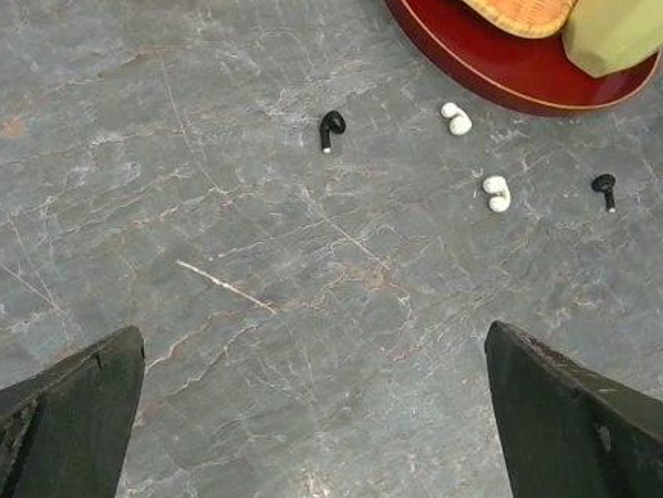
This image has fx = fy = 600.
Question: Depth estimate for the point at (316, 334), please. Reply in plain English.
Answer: Roughly 0.386 m.

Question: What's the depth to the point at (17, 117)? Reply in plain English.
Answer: Close to 0.372 m.

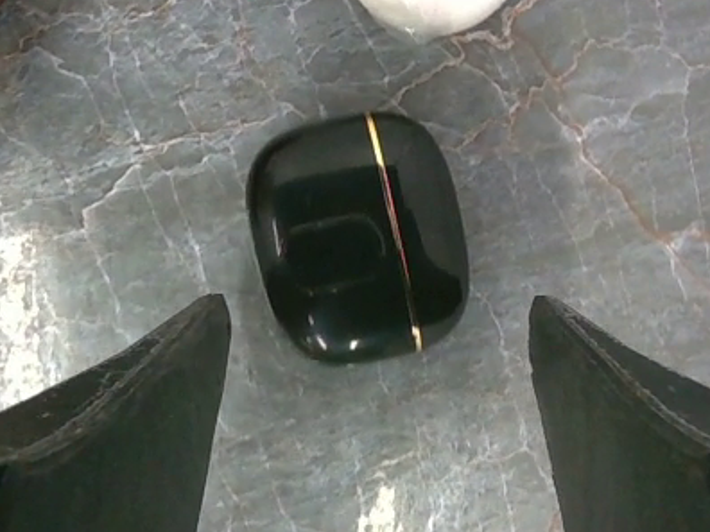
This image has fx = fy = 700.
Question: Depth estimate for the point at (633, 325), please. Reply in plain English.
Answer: Roughly 0.172 m.

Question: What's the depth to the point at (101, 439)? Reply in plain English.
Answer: Close to 0.086 m.

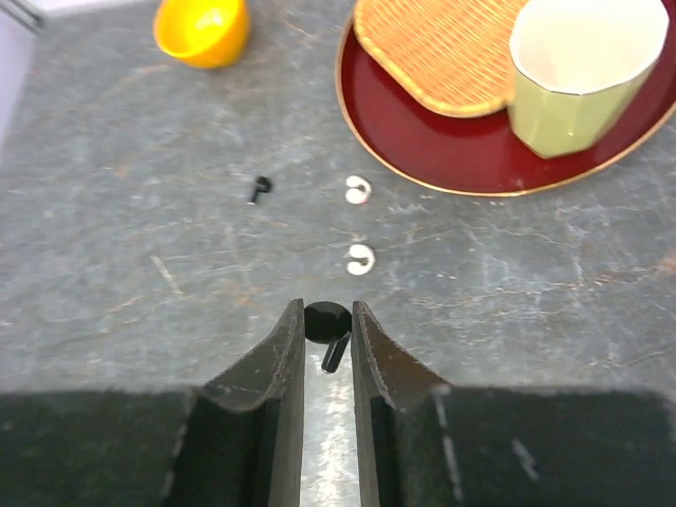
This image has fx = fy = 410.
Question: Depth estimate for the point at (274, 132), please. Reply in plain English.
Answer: Roughly 0.454 m.

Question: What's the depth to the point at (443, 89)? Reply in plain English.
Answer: Close to 0.373 m.

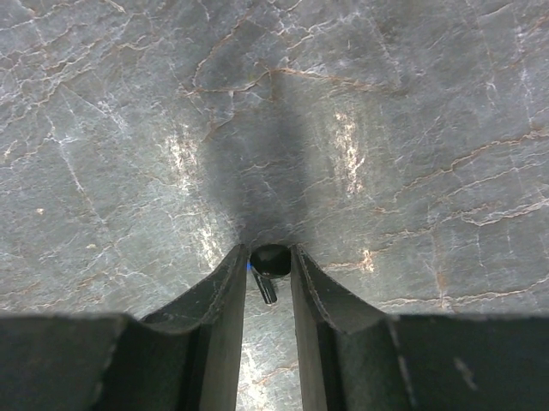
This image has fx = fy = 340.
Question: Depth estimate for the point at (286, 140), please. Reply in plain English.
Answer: Roughly 0.136 m.

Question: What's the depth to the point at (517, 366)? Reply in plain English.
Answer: Close to 0.031 m.

